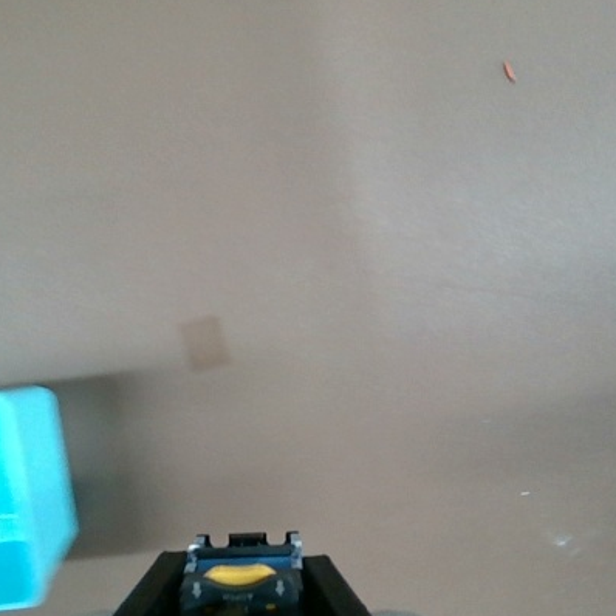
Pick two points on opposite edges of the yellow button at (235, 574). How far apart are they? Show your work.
Actual span ≈ 1.5 cm
Edges: (206, 576), (274, 573)
Span in the image = sqrt((274 - 206)^2 + (576 - 573)^2) = 68 px
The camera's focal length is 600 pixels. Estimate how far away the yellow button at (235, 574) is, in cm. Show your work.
Distance from the camera = focal length * actual span / span in the image = 600 * 1.5 / 68 = 13.2 cm
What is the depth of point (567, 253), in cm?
34.4
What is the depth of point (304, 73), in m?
0.33
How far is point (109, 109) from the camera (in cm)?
33.5
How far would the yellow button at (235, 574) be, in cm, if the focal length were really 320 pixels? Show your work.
Distance from the camera = focal length * actual span / span in the image = 320 * 1.5 / 68 = 7.1 cm
